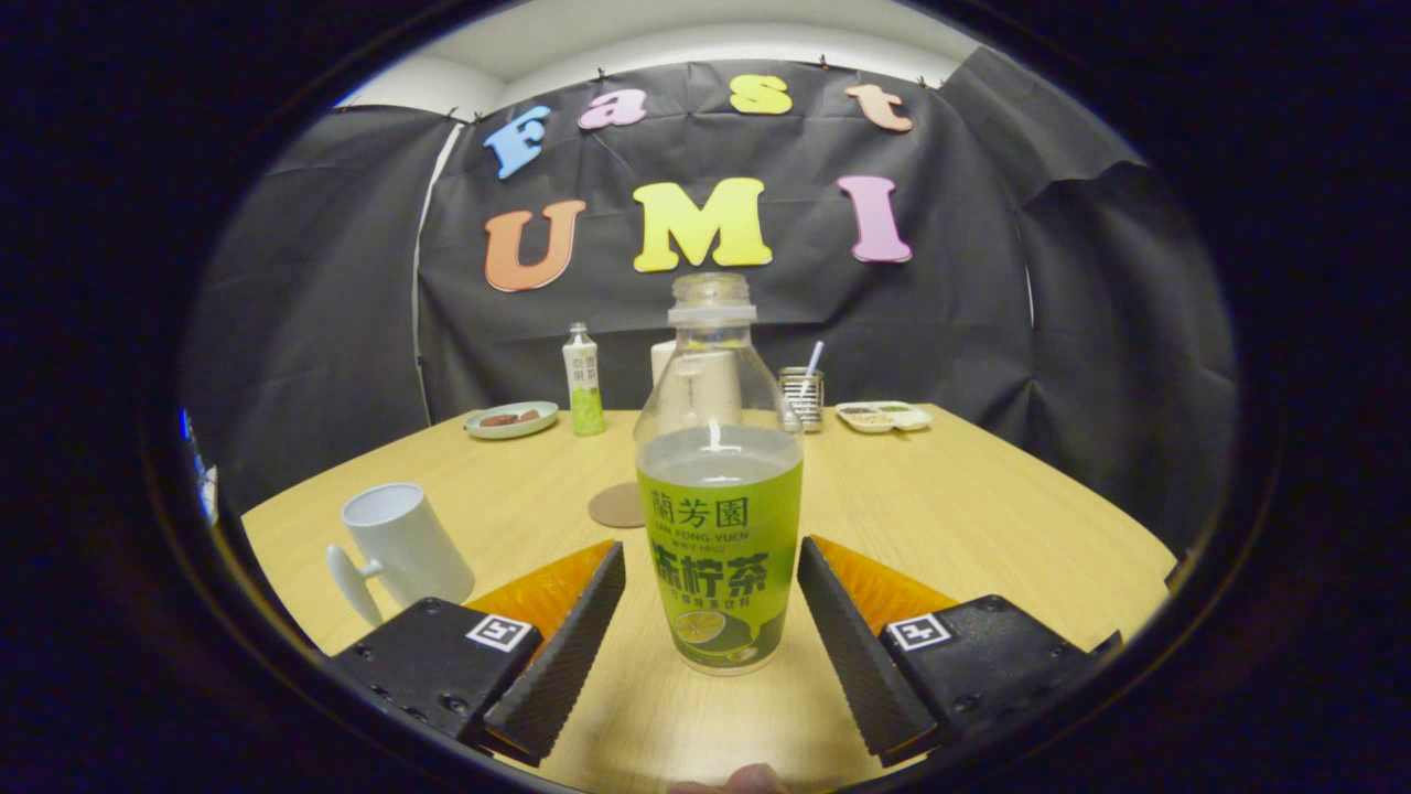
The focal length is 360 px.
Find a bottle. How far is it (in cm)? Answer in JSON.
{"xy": [718, 428], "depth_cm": 10.0}
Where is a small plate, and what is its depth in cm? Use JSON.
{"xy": [502, 431], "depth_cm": 52.9}
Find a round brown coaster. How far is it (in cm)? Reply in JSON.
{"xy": [614, 508], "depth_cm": 31.4}
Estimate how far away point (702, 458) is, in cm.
9.7
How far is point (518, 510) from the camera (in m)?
0.308
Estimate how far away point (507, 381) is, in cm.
81.2
